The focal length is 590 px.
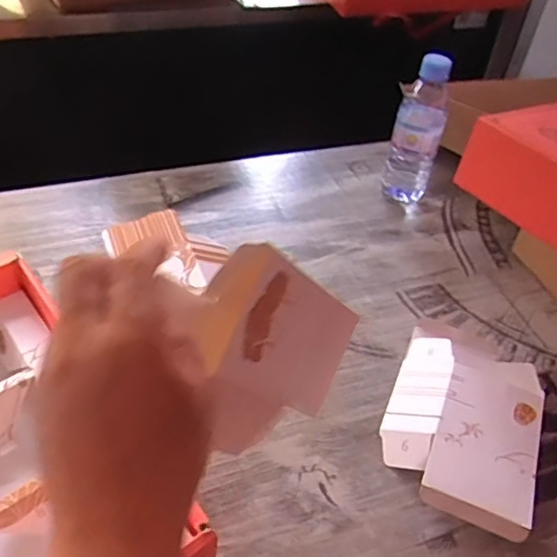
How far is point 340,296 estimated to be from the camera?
0.638 metres

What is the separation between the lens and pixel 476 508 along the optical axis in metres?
0.454

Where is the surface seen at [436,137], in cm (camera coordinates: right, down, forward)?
(18.9, -16.9, 70.4)

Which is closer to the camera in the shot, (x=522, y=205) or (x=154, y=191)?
(x=522, y=205)

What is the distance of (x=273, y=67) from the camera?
1.107 metres

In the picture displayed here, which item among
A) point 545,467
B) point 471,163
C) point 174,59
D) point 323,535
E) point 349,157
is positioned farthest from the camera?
point 174,59

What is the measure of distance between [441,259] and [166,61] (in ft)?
2.179

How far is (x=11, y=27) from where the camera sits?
1010 millimetres

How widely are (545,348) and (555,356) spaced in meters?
0.012

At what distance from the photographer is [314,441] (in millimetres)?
511

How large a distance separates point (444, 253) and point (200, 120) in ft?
2.349

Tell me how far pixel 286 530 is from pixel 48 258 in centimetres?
39.7

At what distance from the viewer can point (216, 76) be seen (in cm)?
112.3

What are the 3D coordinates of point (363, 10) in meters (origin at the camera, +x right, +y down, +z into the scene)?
(0.145, -0.460, 1.008)

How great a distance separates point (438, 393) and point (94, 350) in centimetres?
36.3

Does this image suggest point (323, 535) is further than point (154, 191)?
No

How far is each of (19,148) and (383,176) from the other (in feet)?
3.040

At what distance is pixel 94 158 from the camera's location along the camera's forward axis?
52.82 inches

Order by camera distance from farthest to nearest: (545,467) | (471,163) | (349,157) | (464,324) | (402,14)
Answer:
1. (402,14)
2. (349,157)
3. (464,324)
4. (471,163)
5. (545,467)

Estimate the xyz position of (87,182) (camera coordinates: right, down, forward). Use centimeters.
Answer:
(-24.5, -12.3, 75.4)

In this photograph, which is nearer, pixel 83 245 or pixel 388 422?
pixel 388 422

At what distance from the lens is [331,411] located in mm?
534

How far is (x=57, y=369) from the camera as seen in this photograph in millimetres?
249
